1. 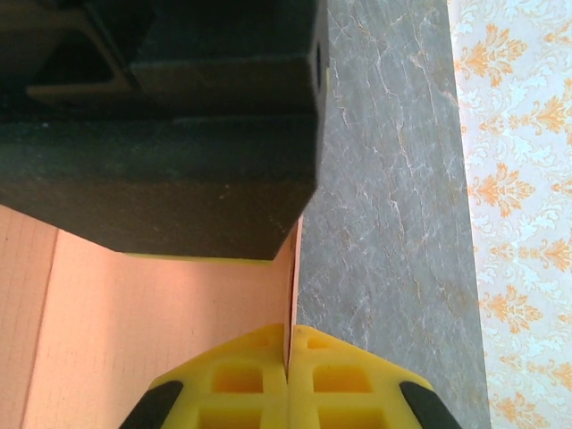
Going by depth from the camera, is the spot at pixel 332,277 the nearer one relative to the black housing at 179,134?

Nope

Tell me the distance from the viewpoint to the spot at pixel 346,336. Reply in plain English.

0.263 m from the camera.

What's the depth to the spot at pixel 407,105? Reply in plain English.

Somewhere near 0.317 m.

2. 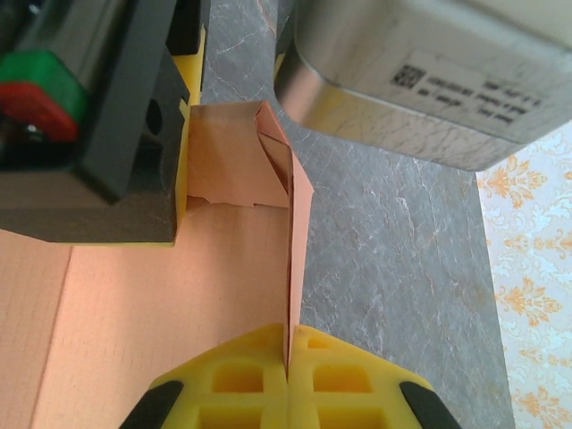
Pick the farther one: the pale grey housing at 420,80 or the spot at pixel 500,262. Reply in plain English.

The spot at pixel 500,262, I'd say.

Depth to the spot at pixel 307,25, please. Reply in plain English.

Somewhere near 0.043 m.

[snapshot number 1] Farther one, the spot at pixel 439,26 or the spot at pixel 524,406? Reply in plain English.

Probably the spot at pixel 524,406.

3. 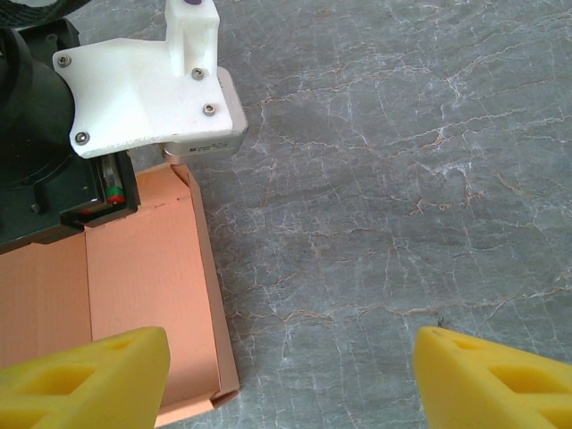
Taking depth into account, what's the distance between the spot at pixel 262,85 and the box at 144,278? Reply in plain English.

Straight line: 0.182 m.

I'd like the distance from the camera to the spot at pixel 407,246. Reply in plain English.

That's 0.228 m.

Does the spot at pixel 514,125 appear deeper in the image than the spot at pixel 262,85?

Nope

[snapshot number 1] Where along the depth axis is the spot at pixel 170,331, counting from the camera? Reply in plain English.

Its depth is about 0.147 m.

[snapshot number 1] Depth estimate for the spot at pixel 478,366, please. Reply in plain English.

It's roughly 0.434 m from the lens.

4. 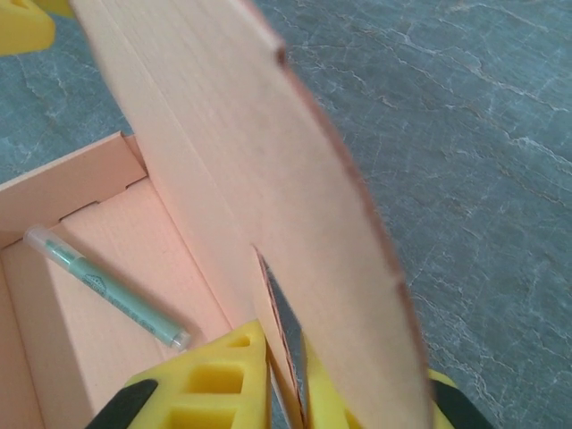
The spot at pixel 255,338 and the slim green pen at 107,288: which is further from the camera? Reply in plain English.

The slim green pen at 107,288, by depth.

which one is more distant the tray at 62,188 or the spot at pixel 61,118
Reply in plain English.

The spot at pixel 61,118 sits farther back.

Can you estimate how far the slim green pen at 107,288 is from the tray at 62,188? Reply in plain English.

Estimated: 0.067 m.

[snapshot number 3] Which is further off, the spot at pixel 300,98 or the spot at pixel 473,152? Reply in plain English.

The spot at pixel 300,98 is further.

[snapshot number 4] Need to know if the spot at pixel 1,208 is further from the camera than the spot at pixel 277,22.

Nope

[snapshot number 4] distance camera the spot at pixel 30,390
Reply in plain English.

Roughly 0.176 m.

